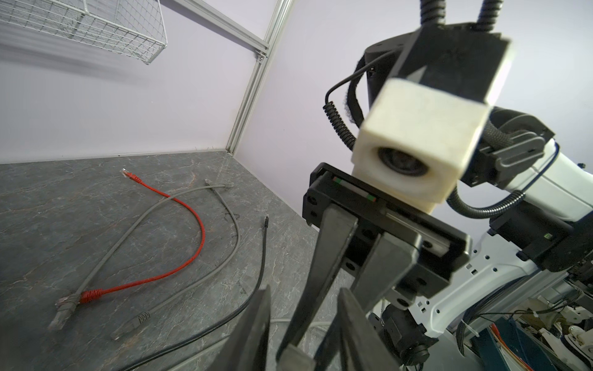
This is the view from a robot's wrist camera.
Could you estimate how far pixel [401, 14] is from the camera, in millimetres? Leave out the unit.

598

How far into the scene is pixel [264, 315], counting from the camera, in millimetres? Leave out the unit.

76

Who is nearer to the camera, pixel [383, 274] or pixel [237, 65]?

pixel [383, 274]

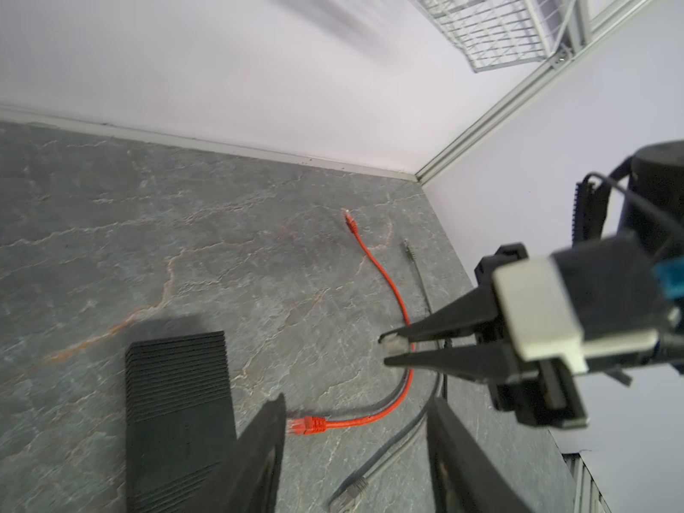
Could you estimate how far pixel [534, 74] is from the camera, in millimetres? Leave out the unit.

597

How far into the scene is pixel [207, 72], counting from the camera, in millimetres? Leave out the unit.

314

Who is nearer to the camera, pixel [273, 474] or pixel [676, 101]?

pixel [273, 474]

